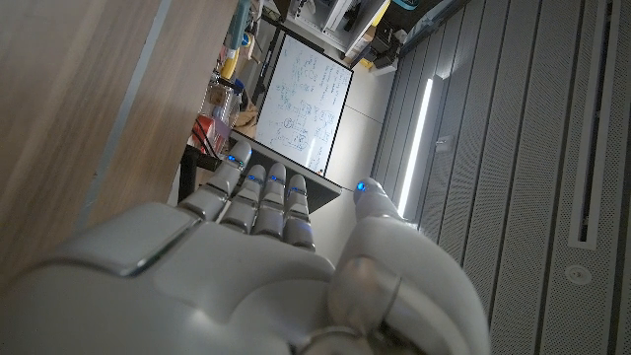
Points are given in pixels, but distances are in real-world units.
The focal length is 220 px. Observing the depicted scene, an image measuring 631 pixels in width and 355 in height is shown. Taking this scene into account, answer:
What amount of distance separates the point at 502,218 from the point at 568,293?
398mm

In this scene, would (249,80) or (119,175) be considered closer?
(119,175)

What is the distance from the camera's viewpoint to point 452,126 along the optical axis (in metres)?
1.762

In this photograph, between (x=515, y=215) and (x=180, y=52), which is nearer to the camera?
(x=180, y=52)

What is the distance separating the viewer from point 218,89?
2.216 feet

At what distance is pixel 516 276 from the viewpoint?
1.135 metres

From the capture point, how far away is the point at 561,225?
1.038 m

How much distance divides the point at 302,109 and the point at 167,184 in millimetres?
1810

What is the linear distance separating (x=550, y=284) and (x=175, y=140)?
5.168 feet

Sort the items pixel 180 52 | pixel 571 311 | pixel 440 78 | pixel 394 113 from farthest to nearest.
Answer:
1. pixel 394 113
2. pixel 440 78
3. pixel 571 311
4. pixel 180 52

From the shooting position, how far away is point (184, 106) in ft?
1.318

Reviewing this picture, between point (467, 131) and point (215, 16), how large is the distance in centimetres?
181.0

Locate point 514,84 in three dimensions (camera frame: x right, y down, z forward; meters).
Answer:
(1.324, -0.594, 1.428)

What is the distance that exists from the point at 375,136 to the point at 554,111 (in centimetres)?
156.6

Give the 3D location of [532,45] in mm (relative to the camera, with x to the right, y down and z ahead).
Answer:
(1412, -807, 1395)

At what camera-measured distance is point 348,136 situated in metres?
2.548

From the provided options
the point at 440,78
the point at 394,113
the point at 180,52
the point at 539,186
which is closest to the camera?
the point at 180,52

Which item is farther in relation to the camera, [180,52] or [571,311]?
[571,311]

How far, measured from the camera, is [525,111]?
1322mm

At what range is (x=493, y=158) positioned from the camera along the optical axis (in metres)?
1.407

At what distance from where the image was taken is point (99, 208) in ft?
0.813

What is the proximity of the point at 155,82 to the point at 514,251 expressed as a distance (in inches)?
64.20

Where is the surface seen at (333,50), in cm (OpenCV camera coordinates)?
(24.0, -130.8, 234.3)
